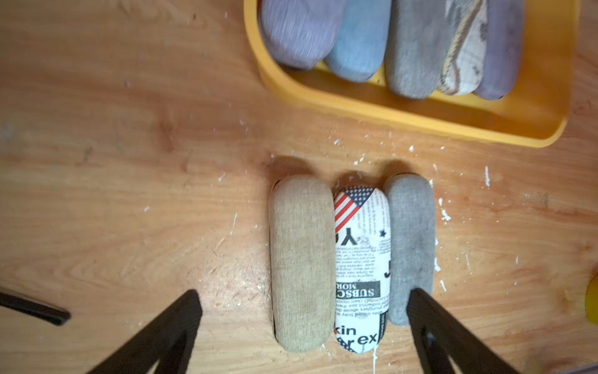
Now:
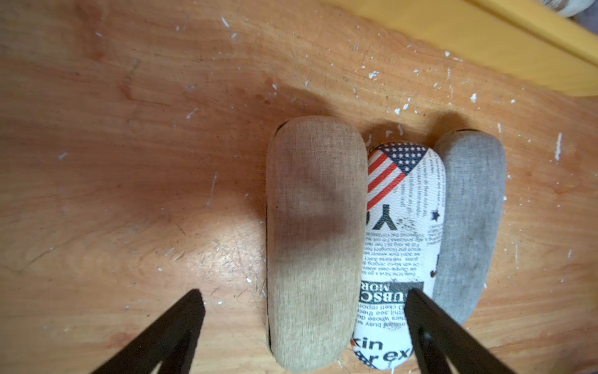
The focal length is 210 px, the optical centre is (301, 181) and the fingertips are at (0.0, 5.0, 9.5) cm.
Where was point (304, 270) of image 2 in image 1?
[295, 274]
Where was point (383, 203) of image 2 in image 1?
[346, 227]
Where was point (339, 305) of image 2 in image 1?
[321, 299]
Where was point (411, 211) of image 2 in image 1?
[366, 231]
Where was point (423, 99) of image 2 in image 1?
[374, 153]
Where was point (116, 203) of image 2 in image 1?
[175, 236]
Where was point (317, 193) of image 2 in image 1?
[300, 223]
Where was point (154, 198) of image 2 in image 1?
[197, 232]
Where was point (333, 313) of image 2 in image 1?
[317, 304]
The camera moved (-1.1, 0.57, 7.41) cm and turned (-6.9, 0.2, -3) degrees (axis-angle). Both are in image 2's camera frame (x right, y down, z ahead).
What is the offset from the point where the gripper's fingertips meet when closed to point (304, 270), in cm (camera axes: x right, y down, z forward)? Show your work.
Match in image 1: (295, 274)
Lens distortion: small, but non-square pixels can throw off triangulation
Depth by eye ≈ 12.0 cm
Right of the camera ≈ 0.2 cm
Down from the camera ≈ 4.8 cm
From the fingertips = (right, down, depth) - fingertips = (0.2, 4.8, 12.0) - (0.0, 5.0, 9.5) = (0.2, -0.2, 2.5) cm
Would closing now pinch that exact spot? no
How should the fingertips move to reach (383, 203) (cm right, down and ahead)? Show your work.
Match in image 1: (346, 227)
Lens distortion: small
Corrected for the turn = (346, 227) rotated by (6.9, -0.2, 3) degrees = (343, 203)
Shift in x = 343 - 383 = -40 px
Pixels from centre = 343 - 301 = 42 px
Depth = (focal length × move right - pixels from centre × move ahead) / shift = (210 × (-1.1) - 42 × 7.41) / (-40) = (-231 - 311.22) / (-40) = -542.22 / (-40) = 13.6 cm
Right of the camera = (x - centre x) × depth / focal length = (383 - 301) × 13.6 / 210 = 5.3 cm
Down from the camera = (y - centre y) × depth / focal length = (203 - 181) × 13.6 / 210 = 1.4 cm
From the fingertips = (right, down, depth) - fingertips = (5.3, 1.4, 13.6) - (0.0, 5.0, 9.5) = (5.3, -3.6, 4.1) cm
Would closing now pinch that exact spot? no
